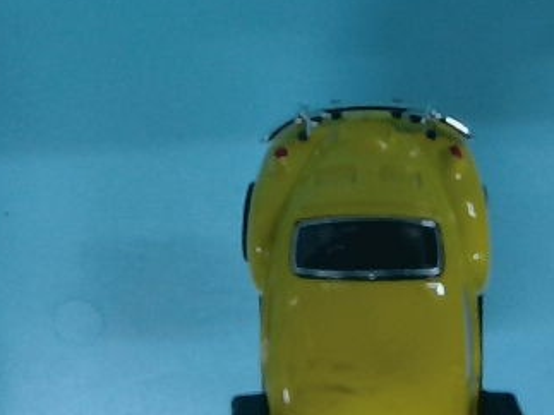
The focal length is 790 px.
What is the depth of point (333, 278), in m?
0.14
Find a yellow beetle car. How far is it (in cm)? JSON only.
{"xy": [366, 227], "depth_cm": 14.1}
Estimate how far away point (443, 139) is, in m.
0.15
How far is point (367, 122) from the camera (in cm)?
15.4
